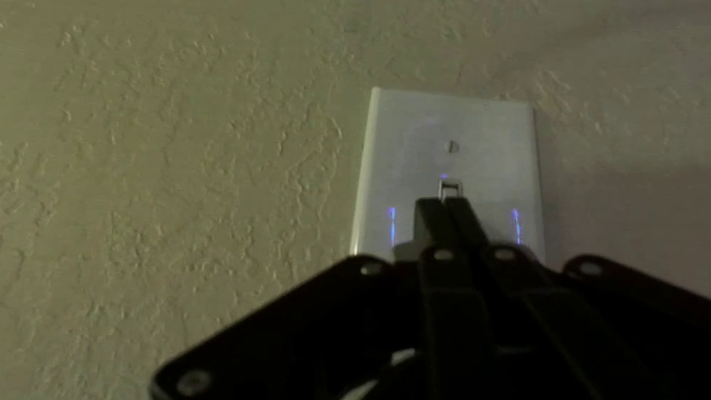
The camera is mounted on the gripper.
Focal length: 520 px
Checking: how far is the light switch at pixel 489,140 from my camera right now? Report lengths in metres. Roughly 0.244 m.
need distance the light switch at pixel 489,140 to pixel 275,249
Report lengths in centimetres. Roughly 11.1 cm.
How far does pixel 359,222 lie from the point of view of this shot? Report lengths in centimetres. Roughly 22.1 cm.
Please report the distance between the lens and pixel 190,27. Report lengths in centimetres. Roughly 27.9 cm.
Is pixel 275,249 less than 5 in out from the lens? No.
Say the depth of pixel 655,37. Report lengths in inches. Roughly 11.1 in.
